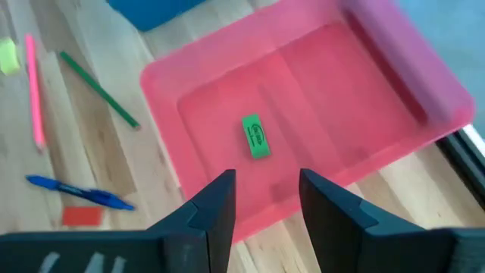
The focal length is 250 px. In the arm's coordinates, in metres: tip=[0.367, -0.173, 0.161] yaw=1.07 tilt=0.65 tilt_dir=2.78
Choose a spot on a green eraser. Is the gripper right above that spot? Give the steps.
Green eraser: at (251, 122)
Spot straight below the gripper: (274, 197)
Offset right in the image ~ -0.022 m
Offset up in the image ~ 0.082 m
Image right, in the arm's axes = (cos(yaw), sin(yaw)) = (cos(1.07), sin(1.07)) = (0.480, 0.877)
Image up, in the arm's axes = (-sin(yaw), cos(yaw)) = (-0.877, 0.480)
Move = offset right * image right + offset up * image up = -0.022 * (0.480, 0.877) + 0.082 * (-0.877, 0.480) = (-0.082, 0.020) m
New position = tip + move = (0.367, -0.173) + (-0.082, 0.020) = (0.285, -0.153) m
Distance to move = sqrt((-0.082)**2 + 0.020**2) = 0.084 m
Lined up (within 0.02 m)? 0.084 >= 0.02, so no
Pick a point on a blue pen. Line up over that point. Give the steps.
Blue pen: at (98, 196)
Spot straight below the gripper: (274, 197)
Offset right in the image ~ -0.199 m
Offset up in the image ~ 0.002 m
Image right, in the arm's axes = (cos(yaw), sin(yaw)) = (cos(1.07), sin(1.07)) = (0.480, 0.877)
Image up, in the arm's axes = (-sin(yaw), cos(yaw)) = (-0.877, 0.480)
Move = offset right * image right + offset up * image up = -0.199 * (0.480, 0.877) + 0.002 * (-0.877, 0.480) = (-0.097, -0.174) m
New position = tip + move = (0.367, -0.173) + (-0.097, -0.174) = (0.270, -0.347) m
Distance to move = sqrt((-0.097)**2 + (-0.174)**2) = 0.199 m
Already lined up (within 0.02 m)? 0.199 >= 0.02, so no
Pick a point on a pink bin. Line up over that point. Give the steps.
Pink bin: at (323, 64)
Spot straight below the gripper: (274, 197)
Offset right in the image ~ 0.065 m
Offset up in the image ~ 0.155 m
Image right, in the arm's axes = (cos(yaw), sin(yaw)) = (cos(1.07), sin(1.07)) = (0.480, 0.877)
Image up, in the arm's axes = (-sin(yaw), cos(yaw)) = (-0.877, 0.480)
Move = offset right * image right + offset up * image up = 0.065 * (0.480, 0.877) + 0.155 * (-0.877, 0.480) = (-0.105, 0.131) m
New position = tip + move = (0.367, -0.173) + (-0.105, 0.131) = (0.262, -0.042) m
Distance to move = sqrt((-0.105)**2 + 0.131**2) = 0.168 m
Already lined up (within 0.02 m)? 0.168 >= 0.02, so no
